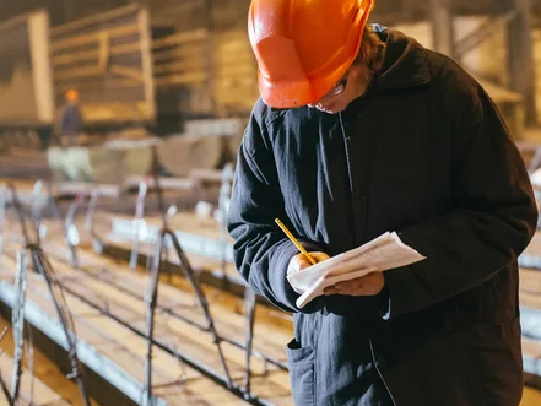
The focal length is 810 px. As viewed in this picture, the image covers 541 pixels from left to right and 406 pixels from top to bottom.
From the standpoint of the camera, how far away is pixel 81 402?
431 cm

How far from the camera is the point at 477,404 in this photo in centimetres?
148

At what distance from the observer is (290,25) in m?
1.44

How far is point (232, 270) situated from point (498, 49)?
8.46m

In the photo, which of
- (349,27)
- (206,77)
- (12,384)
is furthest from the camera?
(206,77)

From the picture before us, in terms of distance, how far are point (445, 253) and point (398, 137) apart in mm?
222

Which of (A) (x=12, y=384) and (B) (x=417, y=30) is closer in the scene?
(A) (x=12, y=384)

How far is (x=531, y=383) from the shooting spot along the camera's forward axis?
3.72 m

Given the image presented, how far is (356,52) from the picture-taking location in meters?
1.44

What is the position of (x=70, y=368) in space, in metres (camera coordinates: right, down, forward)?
(-1.16, 0.96, 4.69)

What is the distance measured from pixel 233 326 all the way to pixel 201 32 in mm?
14028

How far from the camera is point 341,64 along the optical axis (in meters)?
1.42

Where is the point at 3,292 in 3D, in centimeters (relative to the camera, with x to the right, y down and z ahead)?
(-193, 65, 584)

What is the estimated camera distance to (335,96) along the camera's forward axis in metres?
1.46

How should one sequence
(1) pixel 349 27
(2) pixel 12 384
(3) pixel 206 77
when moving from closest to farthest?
1. (1) pixel 349 27
2. (2) pixel 12 384
3. (3) pixel 206 77

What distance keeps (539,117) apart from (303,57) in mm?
12850

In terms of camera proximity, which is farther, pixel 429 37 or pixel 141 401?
pixel 429 37

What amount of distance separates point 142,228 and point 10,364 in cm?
289

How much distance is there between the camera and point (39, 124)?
18.2m

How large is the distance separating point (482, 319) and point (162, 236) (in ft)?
7.40

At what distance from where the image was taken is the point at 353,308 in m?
1.49

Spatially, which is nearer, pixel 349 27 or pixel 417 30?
pixel 349 27

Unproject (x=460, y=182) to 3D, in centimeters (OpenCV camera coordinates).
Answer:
(33, -4, 144)
